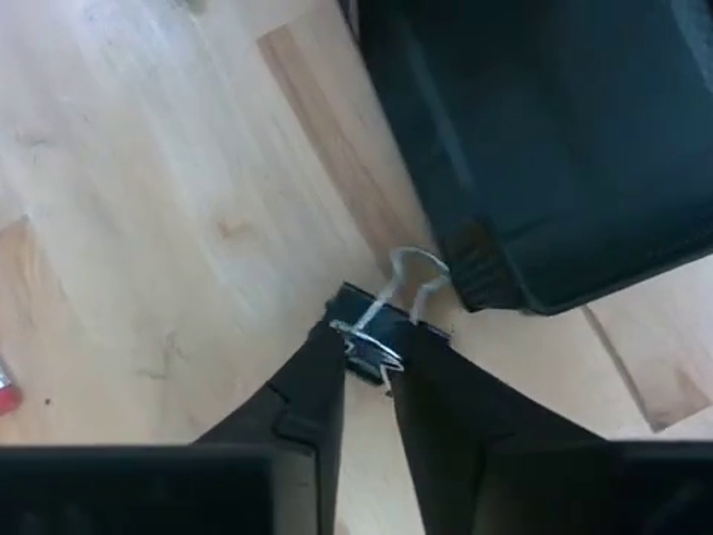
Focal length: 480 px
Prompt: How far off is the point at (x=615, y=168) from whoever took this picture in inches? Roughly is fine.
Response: 5 inches

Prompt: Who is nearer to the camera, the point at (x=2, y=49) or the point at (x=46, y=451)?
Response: the point at (x=46, y=451)

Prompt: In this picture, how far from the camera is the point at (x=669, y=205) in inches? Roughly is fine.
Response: 5 inches

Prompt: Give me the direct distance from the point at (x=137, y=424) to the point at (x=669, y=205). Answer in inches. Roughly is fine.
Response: 6 inches

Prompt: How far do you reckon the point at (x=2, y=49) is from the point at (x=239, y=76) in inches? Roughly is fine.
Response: 3 inches

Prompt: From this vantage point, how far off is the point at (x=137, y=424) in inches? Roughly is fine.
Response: 5 inches

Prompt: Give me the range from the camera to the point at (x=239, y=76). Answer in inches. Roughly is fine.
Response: 6 inches

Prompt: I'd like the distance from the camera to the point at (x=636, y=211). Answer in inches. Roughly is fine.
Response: 5 inches

